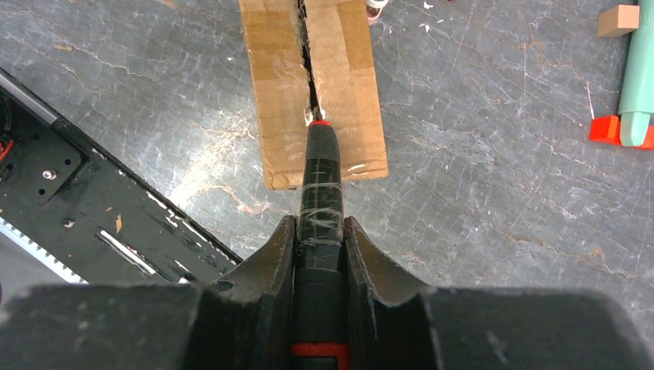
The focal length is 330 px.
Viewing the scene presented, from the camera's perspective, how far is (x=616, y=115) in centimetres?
39.1

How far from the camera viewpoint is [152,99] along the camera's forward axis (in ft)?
1.167

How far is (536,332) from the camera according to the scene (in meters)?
0.032

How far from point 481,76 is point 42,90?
18.85 inches

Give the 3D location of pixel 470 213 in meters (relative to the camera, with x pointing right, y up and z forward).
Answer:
(0.167, -0.031, 0.383)

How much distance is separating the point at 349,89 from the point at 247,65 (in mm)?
200

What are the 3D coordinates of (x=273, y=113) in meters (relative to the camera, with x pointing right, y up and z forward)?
(-0.031, 0.044, 0.201)

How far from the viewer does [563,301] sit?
0.113 feet

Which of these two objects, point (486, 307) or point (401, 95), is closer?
point (486, 307)

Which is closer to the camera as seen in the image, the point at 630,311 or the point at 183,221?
the point at 183,221

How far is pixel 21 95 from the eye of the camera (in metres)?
0.344

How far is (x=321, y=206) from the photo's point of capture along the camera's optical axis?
0.423 feet

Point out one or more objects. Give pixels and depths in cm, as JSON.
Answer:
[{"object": "cardboard box", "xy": [355, 85], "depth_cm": 20.4}, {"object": "black-handled cutter", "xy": [322, 173], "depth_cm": 14.1}]

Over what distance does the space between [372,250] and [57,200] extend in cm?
38.4

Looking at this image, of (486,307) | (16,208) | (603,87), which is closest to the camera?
(486,307)

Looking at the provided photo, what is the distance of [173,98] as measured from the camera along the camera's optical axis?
357 millimetres

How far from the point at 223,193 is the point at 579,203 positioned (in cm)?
41.4

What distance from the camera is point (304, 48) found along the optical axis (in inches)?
8.15
